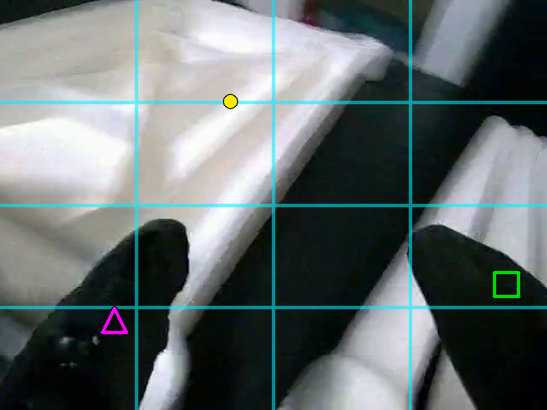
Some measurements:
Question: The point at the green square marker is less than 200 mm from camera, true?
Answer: Yes.

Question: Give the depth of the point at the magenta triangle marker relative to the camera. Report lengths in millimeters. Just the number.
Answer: 60

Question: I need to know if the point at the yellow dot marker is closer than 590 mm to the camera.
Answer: Yes.

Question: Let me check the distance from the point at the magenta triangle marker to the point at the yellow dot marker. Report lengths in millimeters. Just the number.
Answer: 320

